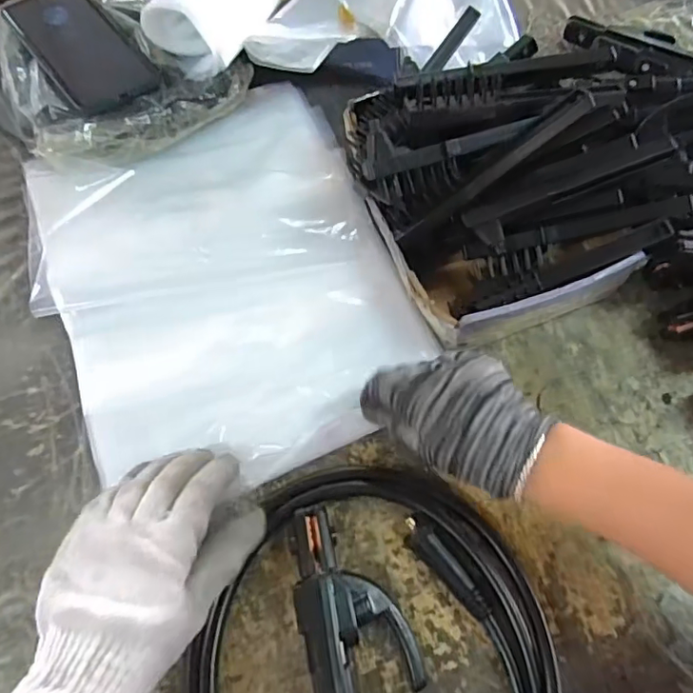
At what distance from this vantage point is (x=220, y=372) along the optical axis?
438 millimetres

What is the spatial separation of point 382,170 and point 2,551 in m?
0.382

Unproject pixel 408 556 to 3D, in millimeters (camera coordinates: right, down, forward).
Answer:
(46, 149, 405)

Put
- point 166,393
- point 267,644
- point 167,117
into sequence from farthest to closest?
point 167,117 → point 166,393 → point 267,644

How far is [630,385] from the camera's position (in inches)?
17.54

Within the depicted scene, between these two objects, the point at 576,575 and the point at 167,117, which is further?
the point at 167,117

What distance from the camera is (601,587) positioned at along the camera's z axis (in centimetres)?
39.3

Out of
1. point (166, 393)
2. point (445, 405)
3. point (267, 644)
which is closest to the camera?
point (445, 405)

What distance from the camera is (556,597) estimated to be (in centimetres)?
39.2

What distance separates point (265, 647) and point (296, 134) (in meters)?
0.429

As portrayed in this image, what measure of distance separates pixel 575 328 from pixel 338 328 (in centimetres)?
20.7

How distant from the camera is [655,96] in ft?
1.608

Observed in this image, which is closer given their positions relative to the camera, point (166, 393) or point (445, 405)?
point (445, 405)

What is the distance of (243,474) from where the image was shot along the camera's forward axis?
41.1 cm

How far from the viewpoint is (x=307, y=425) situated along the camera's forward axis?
1.391ft

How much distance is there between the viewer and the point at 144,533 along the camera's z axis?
34.1 cm

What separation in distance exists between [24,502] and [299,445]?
7.99 inches

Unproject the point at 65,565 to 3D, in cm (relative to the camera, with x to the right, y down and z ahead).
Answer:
(-16.4, 12.7, 34.9)

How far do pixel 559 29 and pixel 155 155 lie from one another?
483mm

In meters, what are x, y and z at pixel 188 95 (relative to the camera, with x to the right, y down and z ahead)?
(-0.147, -0.235, 0.506)

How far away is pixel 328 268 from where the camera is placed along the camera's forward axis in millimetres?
468

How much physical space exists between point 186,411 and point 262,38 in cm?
35.3

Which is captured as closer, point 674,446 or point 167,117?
point 674,446
